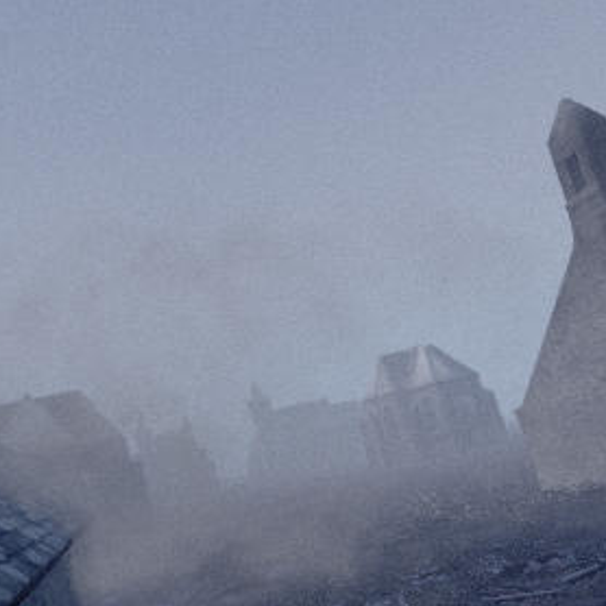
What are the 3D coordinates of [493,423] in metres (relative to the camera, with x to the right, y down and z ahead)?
(20.10, 13.50, 79.10)

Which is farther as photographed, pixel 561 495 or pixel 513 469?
pixel 513 469

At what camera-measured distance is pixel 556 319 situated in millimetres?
27102

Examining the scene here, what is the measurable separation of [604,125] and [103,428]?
4086 centimetres

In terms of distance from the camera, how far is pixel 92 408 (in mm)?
53866

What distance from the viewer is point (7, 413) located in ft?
171

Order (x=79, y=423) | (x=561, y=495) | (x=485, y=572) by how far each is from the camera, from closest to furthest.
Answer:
(x=485, y=572), (x=561, y=495), (x=79, y=423)

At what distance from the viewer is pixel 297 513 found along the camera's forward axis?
141ft

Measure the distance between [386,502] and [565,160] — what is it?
20.3 meters

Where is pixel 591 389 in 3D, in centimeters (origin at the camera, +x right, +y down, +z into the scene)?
(988, 314, 2601)

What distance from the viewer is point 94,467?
50673 millimetres

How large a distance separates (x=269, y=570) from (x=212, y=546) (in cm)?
1428

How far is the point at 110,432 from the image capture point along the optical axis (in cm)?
5287

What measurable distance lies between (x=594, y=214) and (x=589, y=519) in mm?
10023

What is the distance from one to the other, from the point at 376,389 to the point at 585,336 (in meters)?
53.8

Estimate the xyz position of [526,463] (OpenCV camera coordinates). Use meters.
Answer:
(13.19, 9.92, 44.32)

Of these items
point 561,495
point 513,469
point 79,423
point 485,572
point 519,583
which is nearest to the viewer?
point 519,583

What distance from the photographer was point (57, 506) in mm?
18632

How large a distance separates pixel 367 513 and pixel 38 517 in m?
24.2

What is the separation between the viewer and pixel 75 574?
14.1 m

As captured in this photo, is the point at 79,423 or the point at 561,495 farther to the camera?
the point at 79,423

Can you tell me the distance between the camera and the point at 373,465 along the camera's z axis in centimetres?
7944
